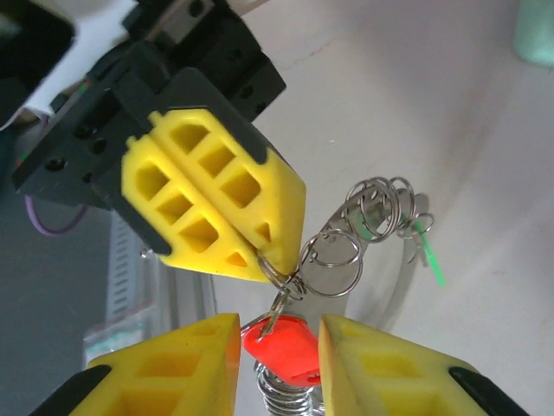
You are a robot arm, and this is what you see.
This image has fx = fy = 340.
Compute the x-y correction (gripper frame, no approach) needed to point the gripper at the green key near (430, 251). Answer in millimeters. You'd move 119 mm right and 78 mm down.
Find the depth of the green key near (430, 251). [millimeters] Approximately 266 mm.
